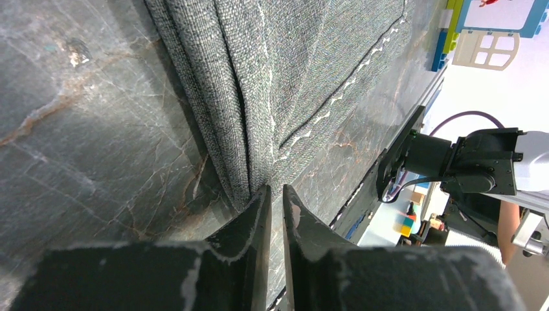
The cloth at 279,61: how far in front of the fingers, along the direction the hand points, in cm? 3.4
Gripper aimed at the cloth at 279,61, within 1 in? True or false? false
